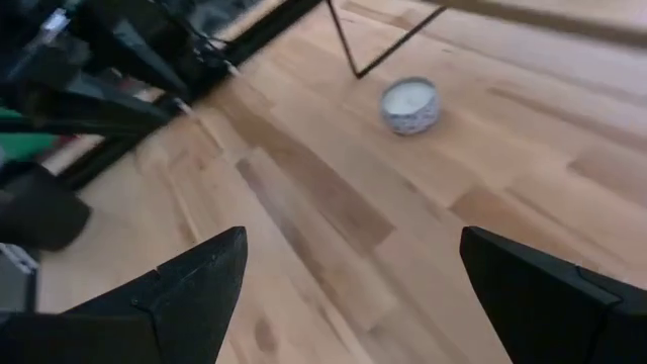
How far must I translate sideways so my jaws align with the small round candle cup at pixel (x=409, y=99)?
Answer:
7.2 centimetres right
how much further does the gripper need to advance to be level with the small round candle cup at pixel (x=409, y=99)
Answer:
~25.8 centimetres
